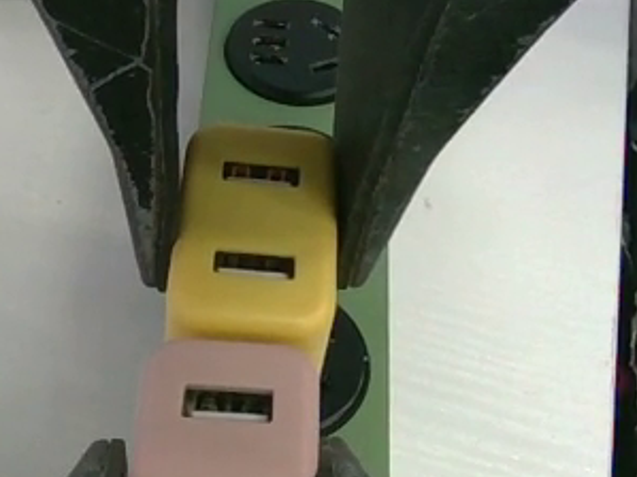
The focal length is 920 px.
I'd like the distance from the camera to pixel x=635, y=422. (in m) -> 0.221
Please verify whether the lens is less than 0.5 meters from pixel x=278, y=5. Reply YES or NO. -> YES
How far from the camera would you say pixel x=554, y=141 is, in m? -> 0.274
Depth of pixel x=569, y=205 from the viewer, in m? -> 0.260
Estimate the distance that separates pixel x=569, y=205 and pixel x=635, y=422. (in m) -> 0.065
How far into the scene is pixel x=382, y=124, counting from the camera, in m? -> 0.125
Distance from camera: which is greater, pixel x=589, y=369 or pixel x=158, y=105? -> pixel x=589, y=369
